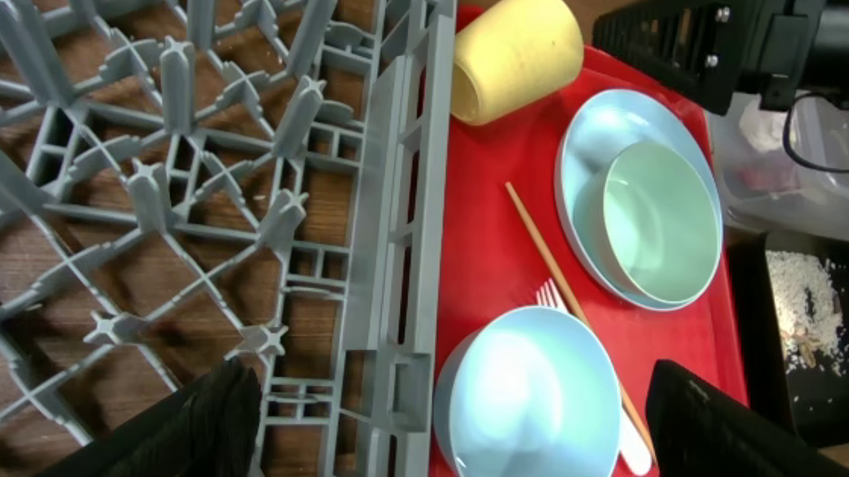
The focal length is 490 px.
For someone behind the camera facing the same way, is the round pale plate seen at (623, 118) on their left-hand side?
No.
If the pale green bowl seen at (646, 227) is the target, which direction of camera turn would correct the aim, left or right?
Right.
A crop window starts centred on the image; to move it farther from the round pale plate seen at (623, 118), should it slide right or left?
Left.
